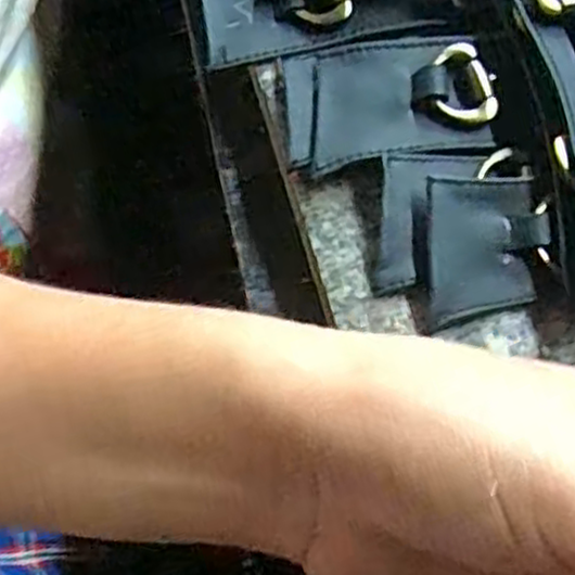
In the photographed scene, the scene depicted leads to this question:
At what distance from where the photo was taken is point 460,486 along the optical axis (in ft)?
0.47

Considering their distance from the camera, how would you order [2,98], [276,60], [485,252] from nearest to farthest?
1. [485,252]
2. [276,60]
3. [2,98]

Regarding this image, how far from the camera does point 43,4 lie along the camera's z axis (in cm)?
42.6

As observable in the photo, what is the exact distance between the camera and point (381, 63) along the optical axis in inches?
9.88

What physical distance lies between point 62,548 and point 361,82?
244 millimetres

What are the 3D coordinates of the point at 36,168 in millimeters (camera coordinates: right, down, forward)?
(-128, -61, 429)

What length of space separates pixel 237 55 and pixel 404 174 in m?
0.07

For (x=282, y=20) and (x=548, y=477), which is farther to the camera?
(x=282, y=20)

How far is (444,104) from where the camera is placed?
0.24 m

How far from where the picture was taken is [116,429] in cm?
19.9

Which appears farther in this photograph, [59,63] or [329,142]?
[59,63]

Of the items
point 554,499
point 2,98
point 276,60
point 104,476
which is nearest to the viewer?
point 554,499

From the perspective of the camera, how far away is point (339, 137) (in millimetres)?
243

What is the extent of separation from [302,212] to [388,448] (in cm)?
11.0

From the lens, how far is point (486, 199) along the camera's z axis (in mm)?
231

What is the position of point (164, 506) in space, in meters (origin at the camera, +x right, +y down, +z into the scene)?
(-0.029, 0.053, 0.200)

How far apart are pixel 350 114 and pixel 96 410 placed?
113 mm

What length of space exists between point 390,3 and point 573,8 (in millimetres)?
61

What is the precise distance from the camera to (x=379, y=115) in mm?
243

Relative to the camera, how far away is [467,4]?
0.871ft

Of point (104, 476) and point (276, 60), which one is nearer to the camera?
point (104, 476)

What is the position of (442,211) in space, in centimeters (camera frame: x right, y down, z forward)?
(4.4, -2.1, 22.9)

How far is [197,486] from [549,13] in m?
0.17
